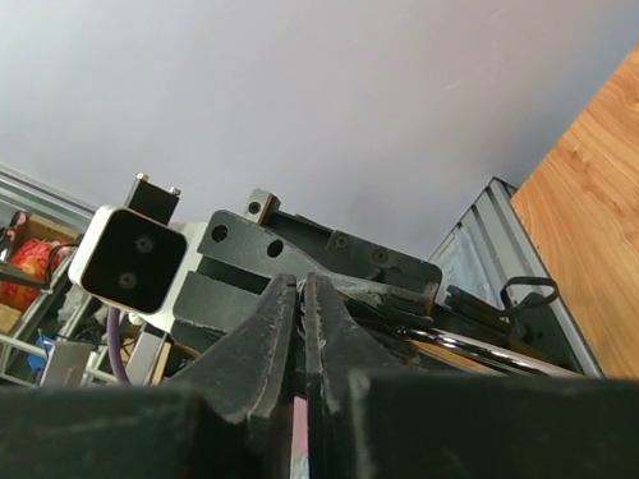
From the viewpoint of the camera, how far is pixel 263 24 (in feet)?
1.942

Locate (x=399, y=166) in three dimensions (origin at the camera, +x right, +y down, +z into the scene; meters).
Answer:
(0.099, -0.091, 0.686)

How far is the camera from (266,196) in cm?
25.5

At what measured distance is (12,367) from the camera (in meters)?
4.084

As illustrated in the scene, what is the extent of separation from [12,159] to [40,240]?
4.232m

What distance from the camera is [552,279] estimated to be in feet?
1.676

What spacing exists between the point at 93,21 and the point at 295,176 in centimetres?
29.6

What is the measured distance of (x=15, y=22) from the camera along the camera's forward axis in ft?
1.959

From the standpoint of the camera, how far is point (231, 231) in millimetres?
231

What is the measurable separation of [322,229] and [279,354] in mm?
159

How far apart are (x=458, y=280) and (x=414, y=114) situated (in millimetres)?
205

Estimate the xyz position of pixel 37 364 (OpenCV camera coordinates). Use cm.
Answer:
(-211.0, 93.7, 404.4)

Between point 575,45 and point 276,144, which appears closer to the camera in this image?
point 575,45

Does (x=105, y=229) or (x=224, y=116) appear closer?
(x=105, y=229)

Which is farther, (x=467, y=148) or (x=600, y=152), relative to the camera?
(x=467, y=148)

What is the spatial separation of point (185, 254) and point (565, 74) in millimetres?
523

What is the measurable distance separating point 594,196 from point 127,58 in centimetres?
51.6

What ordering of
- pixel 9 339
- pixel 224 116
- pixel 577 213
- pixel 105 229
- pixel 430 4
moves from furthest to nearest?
pixel 9 339
pixel 224 116
pixel 430 4
pixel 577 213
pixel 105 229

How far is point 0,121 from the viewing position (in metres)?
0.669

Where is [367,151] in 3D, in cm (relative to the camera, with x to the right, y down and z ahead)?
(5.8, -10.9, 67.6)

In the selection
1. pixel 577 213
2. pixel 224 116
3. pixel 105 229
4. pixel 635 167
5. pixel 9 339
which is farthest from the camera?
pixel 9 339

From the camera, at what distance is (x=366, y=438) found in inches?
1.45

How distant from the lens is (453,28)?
587 mm
